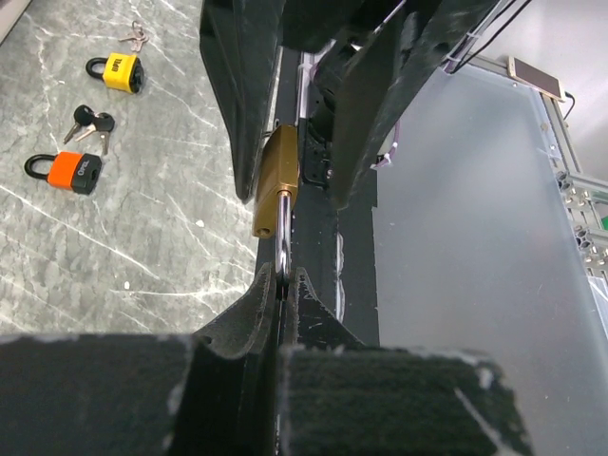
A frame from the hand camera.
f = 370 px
Input: Guess the length of the yellow padlock at x=123, y=71. Answer in centimetres.
Output: Maybe 7.3 cm.
Input: How wide must the gripper open to fit around the yellow padlock at x=123, y=71? Answer in centimetres.
Output: Maybe 4.6 cm.
Input: How long is the orange padlock at x=74, y=171 please? Answer in centimetres.
Output: I make the orange padlock at x=74, y=171 about 7.5 cm.
Input: If you measured straight from the brass padlock at x=279, y=173 to the orange padlock at x=74, y=171 with a ruler, what would you get? Answer in centimetres.
Output: Looks like 36.6 cm.
Input: hey which is further back, the brass padlock at x=279, y=173 or the orange padlock at x=74, y=171
Output: The orange padlock is the more distant one.
